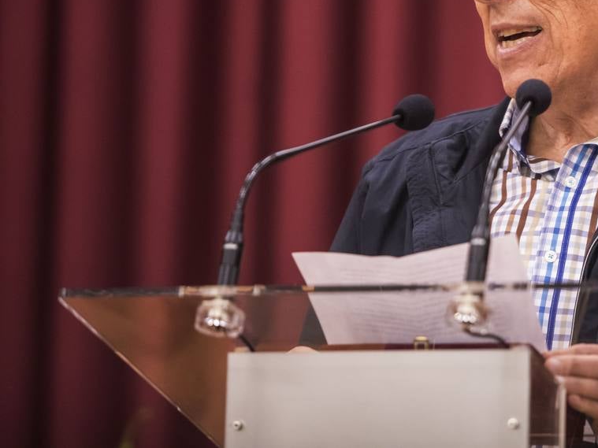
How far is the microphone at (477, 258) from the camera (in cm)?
478.1
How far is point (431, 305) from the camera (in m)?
4.794
